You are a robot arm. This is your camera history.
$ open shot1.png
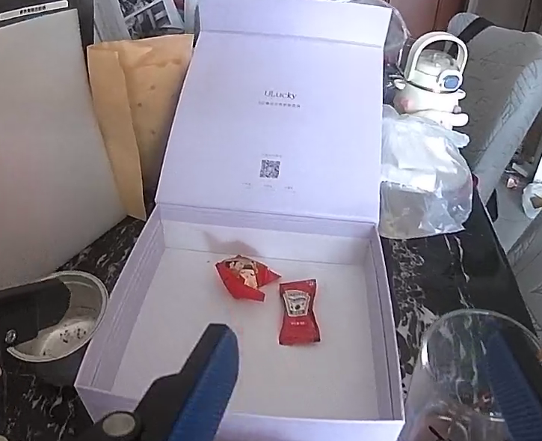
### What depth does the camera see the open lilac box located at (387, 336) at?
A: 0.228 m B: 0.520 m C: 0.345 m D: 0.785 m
C: 0.345 m

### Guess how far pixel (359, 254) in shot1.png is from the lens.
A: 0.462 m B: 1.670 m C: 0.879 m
A: 0.462 m

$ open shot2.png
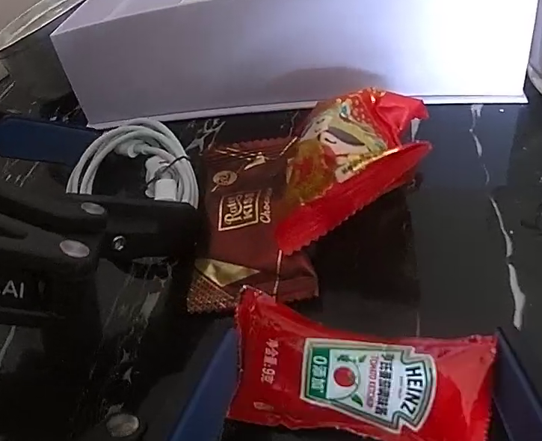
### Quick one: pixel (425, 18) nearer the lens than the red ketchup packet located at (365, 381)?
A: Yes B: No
B: No

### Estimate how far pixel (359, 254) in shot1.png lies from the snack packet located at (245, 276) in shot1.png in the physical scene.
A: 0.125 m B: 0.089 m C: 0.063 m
A: 0.125 m

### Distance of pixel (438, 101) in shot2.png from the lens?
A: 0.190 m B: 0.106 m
A: 0.190 m

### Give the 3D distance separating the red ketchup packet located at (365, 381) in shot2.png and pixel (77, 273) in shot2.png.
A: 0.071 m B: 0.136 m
A: 0.071 m

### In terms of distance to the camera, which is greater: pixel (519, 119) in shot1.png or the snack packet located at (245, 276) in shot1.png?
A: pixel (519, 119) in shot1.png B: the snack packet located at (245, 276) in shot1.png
A: pixel (519, 119) in shot1.png

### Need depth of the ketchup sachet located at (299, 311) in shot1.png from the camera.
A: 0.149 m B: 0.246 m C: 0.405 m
C: 0.405 m

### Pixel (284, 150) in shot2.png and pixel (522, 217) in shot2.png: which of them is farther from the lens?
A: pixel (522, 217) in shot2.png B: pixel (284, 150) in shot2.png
B: pixel (284, 150) in shot2.png

